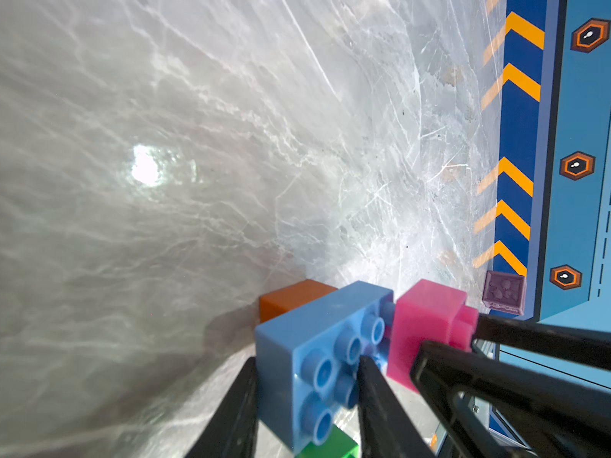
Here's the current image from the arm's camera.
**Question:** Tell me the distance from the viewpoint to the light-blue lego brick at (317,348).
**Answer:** 8.1 centimeters

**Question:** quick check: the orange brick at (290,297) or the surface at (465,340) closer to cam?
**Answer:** the surface at (465,340)

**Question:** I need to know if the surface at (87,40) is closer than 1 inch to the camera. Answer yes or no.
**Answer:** no

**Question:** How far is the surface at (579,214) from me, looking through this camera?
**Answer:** 45.6 centimeters

